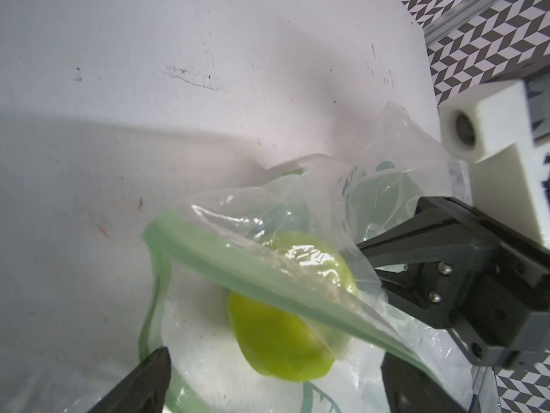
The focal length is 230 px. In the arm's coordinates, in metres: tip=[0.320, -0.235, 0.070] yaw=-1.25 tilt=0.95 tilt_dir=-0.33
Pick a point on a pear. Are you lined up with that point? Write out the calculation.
Pear: at (275, 339)
Going straight down, the gripper lands at: (200, 326)
Gap right in the image ≈ 0.021 m
Gap up in the image ≈ -0.004 m
Image right, in the arm's axes = (cos(yaw), sin(yaw)) = (cos(-1.25), sin(-1.25)) = (0.315, -0.949)
Image up, in the arm's axes = (-sin(yaw), cos(yaw)) = (0.949, 0.315)
Move = gap right * image right + gap up * image up = 0.021 * (0.315, -0.949) + (-0.004) * (0.949, 0.315) = (0.003, -0.021) m
New position = tip + move = (0.320, -0.235) + (0.003, -0.021) = (0.323, -0.256) m
Distance to move = sqrt(0.003^2 + (-0.021)^2) = 0.021 m
Lined up (within 0.02 m)? 0.021 >= 0.02, so no
